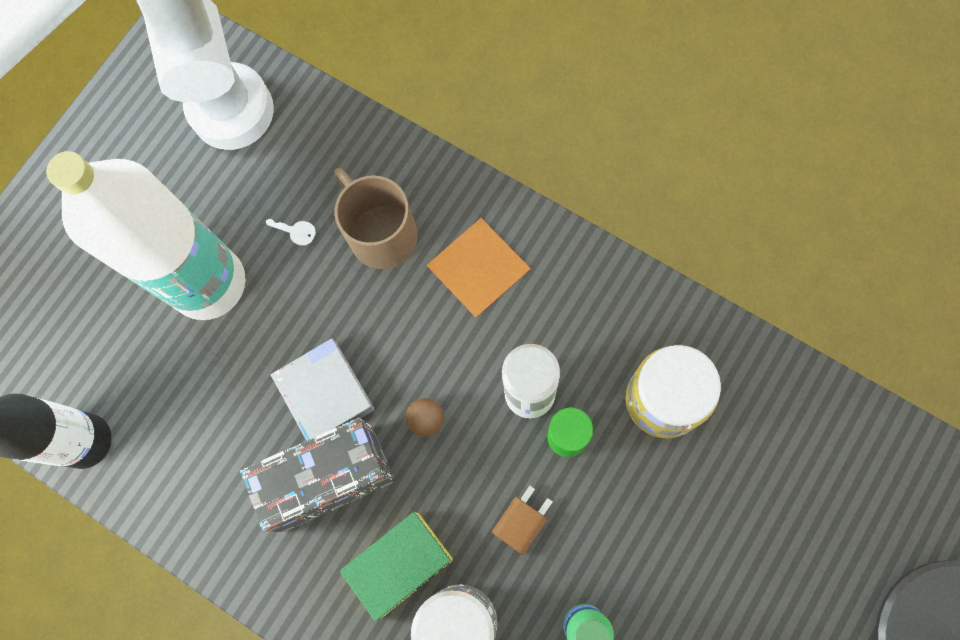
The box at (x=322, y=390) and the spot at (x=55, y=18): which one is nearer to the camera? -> The spot at (x=55, y=18)
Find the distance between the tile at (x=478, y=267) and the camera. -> 96.6cm
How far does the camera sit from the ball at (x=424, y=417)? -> 89.1cm
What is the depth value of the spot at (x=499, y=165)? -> 199.1cm
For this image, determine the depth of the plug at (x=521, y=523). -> 88.3cm
